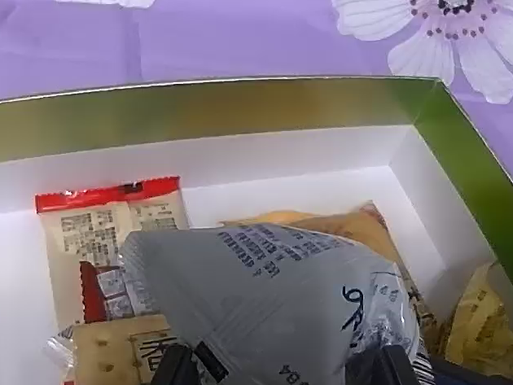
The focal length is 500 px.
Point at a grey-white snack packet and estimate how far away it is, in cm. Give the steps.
Location: (278, 309)
Endpoints: (213, 379), (315, 232)
Apparent size = √((315 - 213)² + (379 - 232)²) = 179 px
Actual size ≈ 4.1 cm
Depth = focal length · actual size / apparent size = 500 · 4.1 / 179 = 11.5 cm
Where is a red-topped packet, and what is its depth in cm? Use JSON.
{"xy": [88, 225], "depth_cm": 21.1}
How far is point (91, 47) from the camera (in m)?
0.294
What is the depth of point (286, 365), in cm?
10.5
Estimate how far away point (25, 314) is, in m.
0.191
